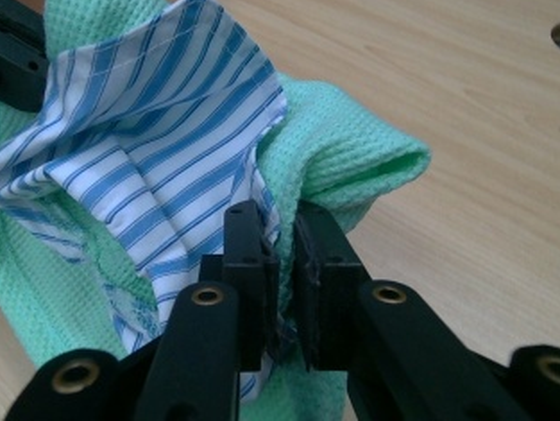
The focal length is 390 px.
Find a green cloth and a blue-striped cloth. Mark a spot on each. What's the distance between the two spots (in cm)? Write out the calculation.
Green cloth: at (337, 156), depth ≈ 9.3 cm
Blue-striped cloth: at (167, 103), depth ≈ 11.1 cm
Difference across the image ≈ 4.7 cm
Depth difference = 11.1 − 9.3 = 1.8 cm
Total distance = √(difference across the image² + depth difference²) = √(4.7² + 1.8²) = 5.0 cm
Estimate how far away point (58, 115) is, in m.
0.101
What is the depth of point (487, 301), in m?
0.182
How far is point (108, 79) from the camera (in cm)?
9.7
